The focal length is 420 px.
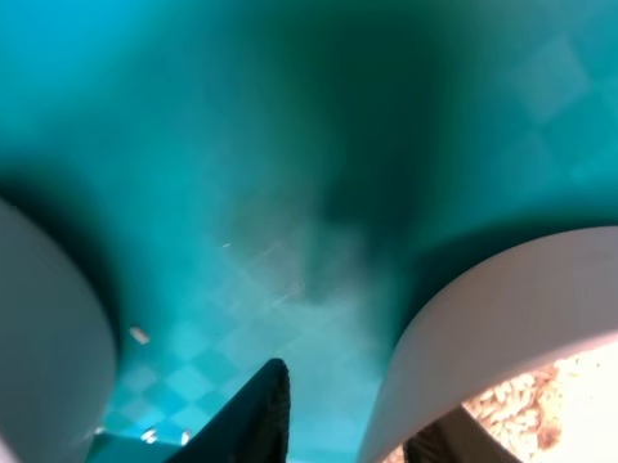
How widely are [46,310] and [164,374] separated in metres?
0.046

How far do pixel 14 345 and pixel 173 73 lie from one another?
64 mm

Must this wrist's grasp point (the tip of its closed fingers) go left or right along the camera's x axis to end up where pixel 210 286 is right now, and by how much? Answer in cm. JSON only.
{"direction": "left", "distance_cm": 3.4}

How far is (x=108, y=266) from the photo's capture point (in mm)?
119

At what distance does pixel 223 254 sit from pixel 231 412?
1.90 inches

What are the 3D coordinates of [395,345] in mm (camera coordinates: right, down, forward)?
(24, 32, 115)

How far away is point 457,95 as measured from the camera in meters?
0.084

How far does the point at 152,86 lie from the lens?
94mm

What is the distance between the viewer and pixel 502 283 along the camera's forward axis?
81 millimetres

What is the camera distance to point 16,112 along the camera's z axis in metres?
0.103

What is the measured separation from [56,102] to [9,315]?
48mm

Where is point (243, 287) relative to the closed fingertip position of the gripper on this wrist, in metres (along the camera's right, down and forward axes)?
(-0.025, -0.019, 0.020)

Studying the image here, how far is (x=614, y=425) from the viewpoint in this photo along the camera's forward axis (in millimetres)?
105

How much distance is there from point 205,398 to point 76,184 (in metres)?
0.075

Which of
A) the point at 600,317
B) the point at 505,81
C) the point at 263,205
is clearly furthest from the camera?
the point at 263,205

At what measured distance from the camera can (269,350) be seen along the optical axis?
12.3 centimetres

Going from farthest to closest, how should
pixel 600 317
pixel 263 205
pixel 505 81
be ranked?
pixel 263 205 > pixel 505 81 > pixel 600 317

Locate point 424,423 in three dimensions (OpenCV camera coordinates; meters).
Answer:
(0.018, 0.031, 0.065)

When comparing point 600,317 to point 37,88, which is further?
point 37,88

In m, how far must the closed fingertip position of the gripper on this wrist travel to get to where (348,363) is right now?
0.027

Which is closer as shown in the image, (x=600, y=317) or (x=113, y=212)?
(x=600, y=317)

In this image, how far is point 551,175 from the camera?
0.088 metres

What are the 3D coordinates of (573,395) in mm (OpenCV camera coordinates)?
(69, 43, 102)

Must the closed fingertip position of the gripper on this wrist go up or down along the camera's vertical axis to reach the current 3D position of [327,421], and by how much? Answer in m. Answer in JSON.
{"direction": "down", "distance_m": 0.026}

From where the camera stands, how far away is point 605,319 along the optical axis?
0.193 feet

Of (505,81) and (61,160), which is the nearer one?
(505,81)
